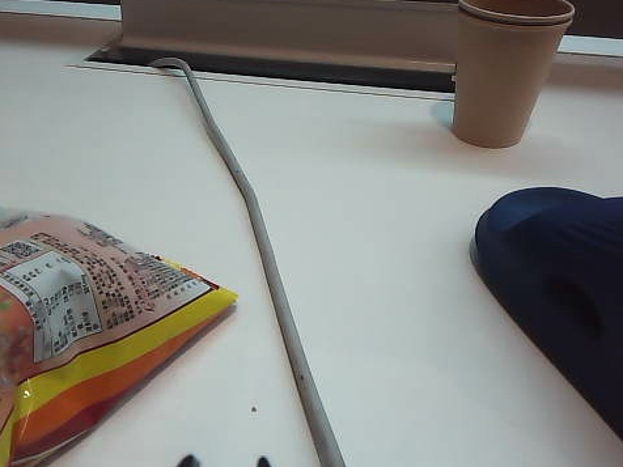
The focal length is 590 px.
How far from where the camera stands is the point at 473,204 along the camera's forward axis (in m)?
0.396

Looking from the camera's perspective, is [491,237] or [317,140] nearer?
[491,237]

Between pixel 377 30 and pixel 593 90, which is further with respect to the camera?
pixel 377 30

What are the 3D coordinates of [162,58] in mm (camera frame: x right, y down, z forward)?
(-149, -176, 592)

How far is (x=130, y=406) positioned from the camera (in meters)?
0.254

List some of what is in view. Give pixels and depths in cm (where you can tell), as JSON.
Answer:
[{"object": "grey cable", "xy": [270, 270]}, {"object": "beige paper cup", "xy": [504, 64], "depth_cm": 42.2}]

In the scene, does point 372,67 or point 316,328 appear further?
point 372,67

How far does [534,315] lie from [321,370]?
0.107 meters

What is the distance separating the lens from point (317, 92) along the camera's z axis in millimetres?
549

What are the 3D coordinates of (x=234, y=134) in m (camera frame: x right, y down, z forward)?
(-0.061, -0.080, 0.474)

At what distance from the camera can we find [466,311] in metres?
0.310

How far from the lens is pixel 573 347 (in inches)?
10.66

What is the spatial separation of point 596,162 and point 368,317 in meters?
0.245

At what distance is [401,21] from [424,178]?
0.254 m

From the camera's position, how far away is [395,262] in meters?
0.343

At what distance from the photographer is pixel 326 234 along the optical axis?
0.362 metres

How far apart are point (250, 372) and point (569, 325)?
14.4cm

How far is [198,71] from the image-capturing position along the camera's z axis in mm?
592
